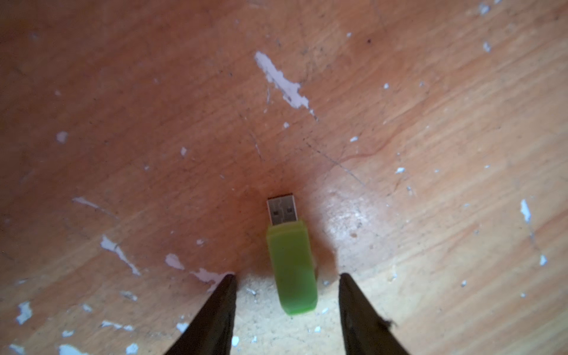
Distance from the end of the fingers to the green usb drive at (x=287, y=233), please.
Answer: roughly 0.028 m
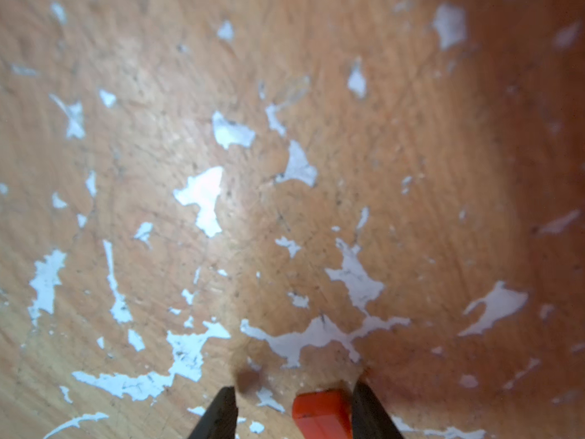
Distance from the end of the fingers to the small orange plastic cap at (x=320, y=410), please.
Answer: roughly 0.009 m
